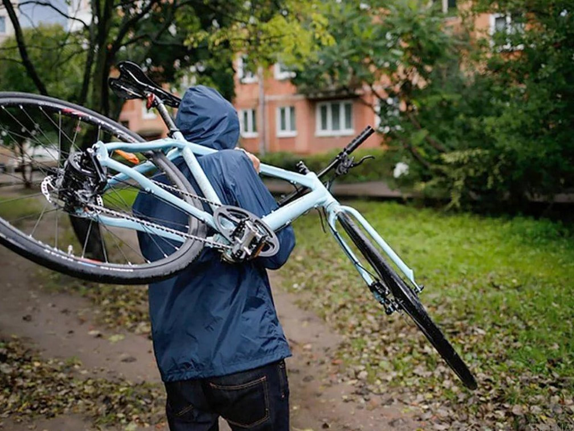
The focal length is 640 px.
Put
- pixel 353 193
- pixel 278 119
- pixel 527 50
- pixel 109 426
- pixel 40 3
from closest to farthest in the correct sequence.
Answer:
1. pixel 109 426
2. pixel 40 3
3. pixel 527 50
4. pixel 353 193
5. pixel 278 119

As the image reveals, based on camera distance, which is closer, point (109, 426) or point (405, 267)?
point (405, 267)

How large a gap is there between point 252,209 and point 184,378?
31.3 inches

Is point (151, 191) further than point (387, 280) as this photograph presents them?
No

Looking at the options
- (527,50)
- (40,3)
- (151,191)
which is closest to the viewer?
(151,191)

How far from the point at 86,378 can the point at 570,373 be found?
181 inches

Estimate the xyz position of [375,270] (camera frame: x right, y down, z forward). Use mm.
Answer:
(496, 308, 3588)

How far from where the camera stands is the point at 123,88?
10.5 ft

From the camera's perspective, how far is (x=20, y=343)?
727cm

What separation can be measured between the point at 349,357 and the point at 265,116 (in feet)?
102

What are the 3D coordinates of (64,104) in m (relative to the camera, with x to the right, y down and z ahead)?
(-0.99, -0.49, 2.82)

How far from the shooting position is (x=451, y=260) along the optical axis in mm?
10551

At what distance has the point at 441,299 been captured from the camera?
8.44 metres

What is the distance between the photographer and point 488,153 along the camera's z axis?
14067 mm

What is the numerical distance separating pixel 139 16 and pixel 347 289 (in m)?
5.14

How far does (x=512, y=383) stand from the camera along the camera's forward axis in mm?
5662

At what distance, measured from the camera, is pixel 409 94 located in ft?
52.1

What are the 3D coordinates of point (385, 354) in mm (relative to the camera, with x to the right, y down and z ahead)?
(1062, 1506, 6931)

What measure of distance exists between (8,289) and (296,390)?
5.73m

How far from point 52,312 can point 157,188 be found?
6844 mm

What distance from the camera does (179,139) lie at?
2.94m

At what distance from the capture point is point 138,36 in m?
11.8

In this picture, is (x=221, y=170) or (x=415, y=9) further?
(x=415, y=9)
